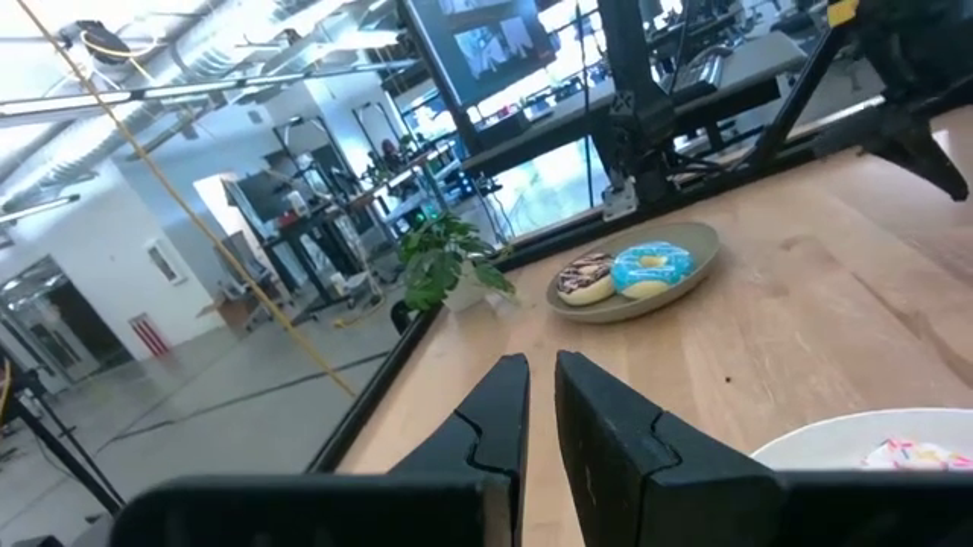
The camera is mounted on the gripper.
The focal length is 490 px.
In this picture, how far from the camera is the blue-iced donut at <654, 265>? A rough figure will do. 495 millimetres.
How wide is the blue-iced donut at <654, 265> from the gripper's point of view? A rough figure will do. 80 millimetres.
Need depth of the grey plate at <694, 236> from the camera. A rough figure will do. 564 millimetres.
